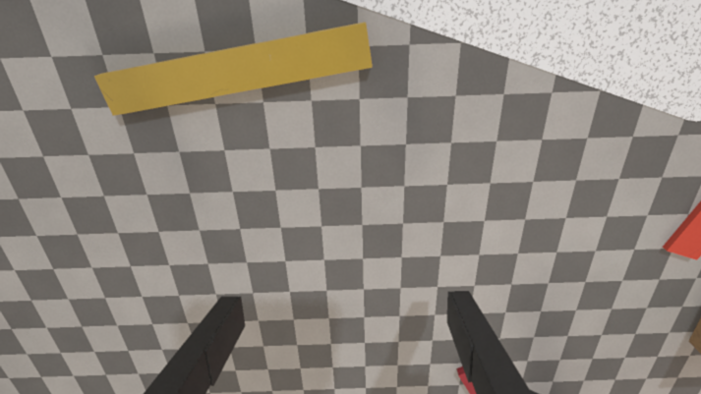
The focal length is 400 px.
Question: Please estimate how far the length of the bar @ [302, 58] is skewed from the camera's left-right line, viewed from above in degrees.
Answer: ~10°.

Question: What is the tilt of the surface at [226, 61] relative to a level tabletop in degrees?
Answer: ~0°.

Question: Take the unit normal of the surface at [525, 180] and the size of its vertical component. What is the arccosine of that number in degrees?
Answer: ~0°.

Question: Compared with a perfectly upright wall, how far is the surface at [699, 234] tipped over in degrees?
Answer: ~90°.

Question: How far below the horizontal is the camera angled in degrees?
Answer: ~65°.

